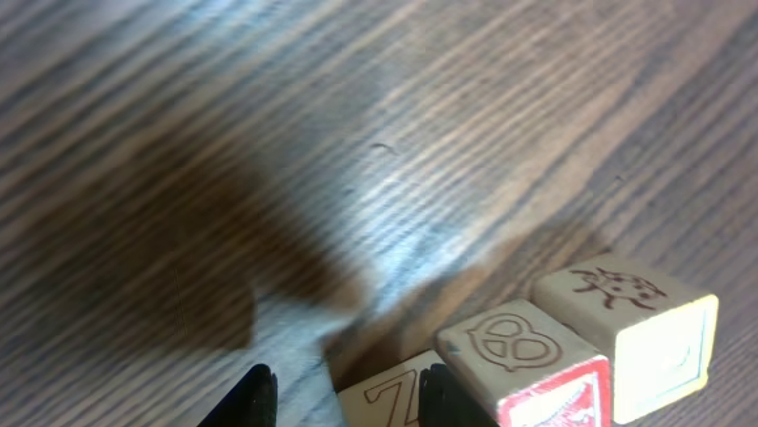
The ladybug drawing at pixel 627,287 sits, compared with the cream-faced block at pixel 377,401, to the right in the photo.
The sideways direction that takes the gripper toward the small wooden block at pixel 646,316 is right.
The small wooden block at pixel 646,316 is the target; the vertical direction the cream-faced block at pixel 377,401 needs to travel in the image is up.
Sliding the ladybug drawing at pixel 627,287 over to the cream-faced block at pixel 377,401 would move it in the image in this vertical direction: down.
